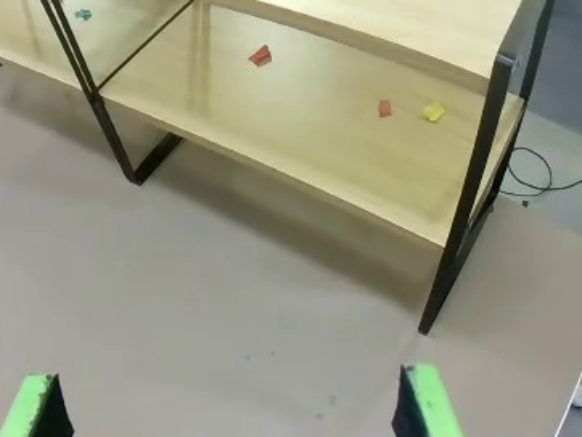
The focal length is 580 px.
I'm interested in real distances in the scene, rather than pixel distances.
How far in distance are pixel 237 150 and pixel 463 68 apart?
263 mm

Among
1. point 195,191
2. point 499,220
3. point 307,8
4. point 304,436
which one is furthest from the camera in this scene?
point 195,191

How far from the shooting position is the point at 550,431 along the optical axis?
1.693ft

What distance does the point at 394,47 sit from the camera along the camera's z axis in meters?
0.328

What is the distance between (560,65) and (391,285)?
1.888m

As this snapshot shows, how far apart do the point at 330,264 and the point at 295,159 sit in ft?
0.540

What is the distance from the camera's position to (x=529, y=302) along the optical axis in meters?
0.595

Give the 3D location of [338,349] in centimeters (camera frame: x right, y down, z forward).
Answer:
(5.0, 13.3, 58.4)

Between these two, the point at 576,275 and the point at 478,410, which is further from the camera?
the point at 576,275

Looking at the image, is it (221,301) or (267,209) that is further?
(267,209)

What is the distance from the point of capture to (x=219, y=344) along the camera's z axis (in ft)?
1.951

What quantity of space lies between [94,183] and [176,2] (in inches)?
10.16

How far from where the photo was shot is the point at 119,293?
635mm

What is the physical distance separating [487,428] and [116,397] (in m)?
0.380

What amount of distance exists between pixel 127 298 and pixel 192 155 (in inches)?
8.35

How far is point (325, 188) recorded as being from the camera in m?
0.497

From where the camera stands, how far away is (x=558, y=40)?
7.116 feet

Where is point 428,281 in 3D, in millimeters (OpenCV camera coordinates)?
(151, 68, 619)

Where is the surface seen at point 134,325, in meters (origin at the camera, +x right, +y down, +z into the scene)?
(-0.170, 0.117, 0.612)

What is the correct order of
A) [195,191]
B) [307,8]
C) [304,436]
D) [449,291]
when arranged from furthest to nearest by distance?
[195,191] > [449,291] > [304,436] > [307,8]

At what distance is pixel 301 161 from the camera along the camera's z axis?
0.515m

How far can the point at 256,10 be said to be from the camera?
365 millimetres

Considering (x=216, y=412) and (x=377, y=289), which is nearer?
(x=216, y=412)
